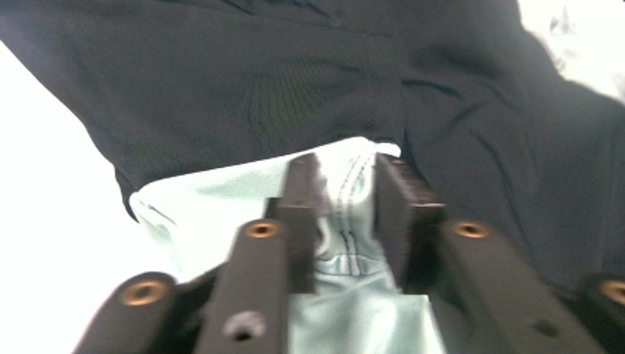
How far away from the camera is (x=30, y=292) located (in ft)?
0.360

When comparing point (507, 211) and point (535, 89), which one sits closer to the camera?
point (507, 211)

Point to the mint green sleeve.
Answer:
[221,214]

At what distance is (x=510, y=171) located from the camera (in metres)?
0.161

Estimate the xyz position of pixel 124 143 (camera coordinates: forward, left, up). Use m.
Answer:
(0.121, 0.071, 0.013)

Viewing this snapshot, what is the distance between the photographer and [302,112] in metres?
0.150

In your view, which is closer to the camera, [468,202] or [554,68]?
[468,202]

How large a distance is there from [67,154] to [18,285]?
0.050 metres

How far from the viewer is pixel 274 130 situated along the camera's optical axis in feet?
0.468

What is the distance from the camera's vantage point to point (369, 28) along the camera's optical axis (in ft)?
0.596

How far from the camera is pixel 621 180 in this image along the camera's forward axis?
0.188 metres

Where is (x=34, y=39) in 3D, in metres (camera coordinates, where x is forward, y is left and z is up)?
(0.139, 0.121, 0.060)

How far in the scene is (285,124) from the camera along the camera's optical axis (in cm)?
14.5

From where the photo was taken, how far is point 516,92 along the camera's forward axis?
177mm

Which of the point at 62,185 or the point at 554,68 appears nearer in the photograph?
the point at 62,185

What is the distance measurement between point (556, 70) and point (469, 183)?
11.8cm

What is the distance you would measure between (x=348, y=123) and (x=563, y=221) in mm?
128

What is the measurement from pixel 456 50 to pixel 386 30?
40 mm
